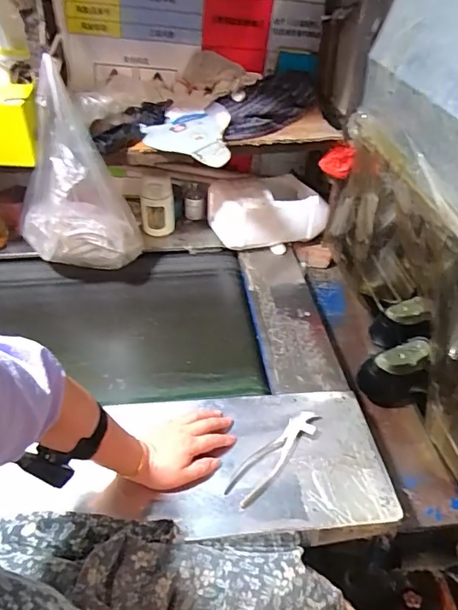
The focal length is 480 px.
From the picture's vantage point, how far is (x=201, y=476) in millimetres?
672

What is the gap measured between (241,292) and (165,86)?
499 millimetres

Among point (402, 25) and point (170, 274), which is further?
point (170, 274)

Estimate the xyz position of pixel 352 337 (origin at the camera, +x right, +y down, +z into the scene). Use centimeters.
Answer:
(26.3, 6.8, 101.7)

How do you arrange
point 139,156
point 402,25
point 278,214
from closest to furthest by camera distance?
point 402,25 → point 139,156 → point 278,214

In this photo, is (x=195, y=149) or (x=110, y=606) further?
(x=195, y=149)

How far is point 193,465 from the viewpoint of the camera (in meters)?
0.669

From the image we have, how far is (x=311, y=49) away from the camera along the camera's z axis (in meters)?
1.090

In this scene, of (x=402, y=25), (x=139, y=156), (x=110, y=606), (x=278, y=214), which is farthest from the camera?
(x=278, y=214)

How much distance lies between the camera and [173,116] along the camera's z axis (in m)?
1.002

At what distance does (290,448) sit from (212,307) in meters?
0.374

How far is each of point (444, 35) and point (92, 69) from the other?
2.415ft

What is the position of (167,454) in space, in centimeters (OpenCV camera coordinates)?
(-8.7, 20.8, 66.9)

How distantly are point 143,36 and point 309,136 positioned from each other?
1.401 ft

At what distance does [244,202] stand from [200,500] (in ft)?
2.129

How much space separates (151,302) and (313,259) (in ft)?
1.405

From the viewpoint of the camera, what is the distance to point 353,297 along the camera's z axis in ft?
3.722

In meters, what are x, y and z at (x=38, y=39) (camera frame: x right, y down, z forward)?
(-0.308, -0.427, 0.770)

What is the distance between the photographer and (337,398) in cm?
79.8

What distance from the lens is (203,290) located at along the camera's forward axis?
1.054m

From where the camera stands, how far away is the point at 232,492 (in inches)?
26.31

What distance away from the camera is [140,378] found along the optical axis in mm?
851
